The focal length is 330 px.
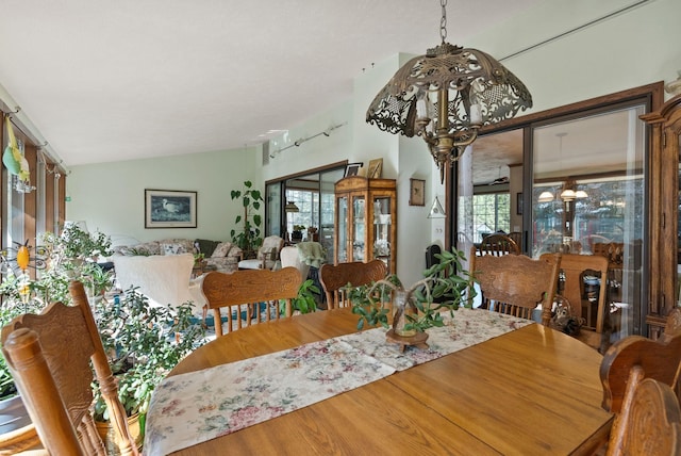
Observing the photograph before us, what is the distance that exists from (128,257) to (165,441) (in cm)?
332

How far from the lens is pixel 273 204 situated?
7656 millimetres

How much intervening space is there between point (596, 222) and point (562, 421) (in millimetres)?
2514

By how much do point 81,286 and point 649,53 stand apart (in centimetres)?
341

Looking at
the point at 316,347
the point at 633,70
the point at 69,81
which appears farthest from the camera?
the point at 69,81

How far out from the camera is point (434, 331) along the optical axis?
4.60ft

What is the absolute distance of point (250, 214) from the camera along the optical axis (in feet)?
27.6

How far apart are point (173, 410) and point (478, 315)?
138 centimetres

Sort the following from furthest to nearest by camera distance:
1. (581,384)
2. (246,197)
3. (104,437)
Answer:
1. (246,197)
2. (104,437)
3. (581,384)

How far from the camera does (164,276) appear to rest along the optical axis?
3455mm

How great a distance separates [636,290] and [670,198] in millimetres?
824

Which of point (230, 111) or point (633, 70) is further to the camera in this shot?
point (230, 111)

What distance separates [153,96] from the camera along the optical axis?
12.5 feet

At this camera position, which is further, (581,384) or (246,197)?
(246,197)

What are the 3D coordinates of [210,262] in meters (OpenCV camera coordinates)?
(-2.74, 0.73, 7.00)

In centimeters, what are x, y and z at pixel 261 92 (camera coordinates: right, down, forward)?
(-102, -174, 429)

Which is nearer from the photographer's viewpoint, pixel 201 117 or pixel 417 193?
pixel 417 193

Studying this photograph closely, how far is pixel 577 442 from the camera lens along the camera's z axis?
697 mm

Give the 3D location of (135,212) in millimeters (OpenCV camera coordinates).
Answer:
(-4381, -330, 7133)

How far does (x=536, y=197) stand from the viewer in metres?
3.05

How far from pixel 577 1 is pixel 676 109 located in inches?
53.7

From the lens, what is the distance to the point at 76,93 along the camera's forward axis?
11.0 feet

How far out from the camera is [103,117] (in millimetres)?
4203
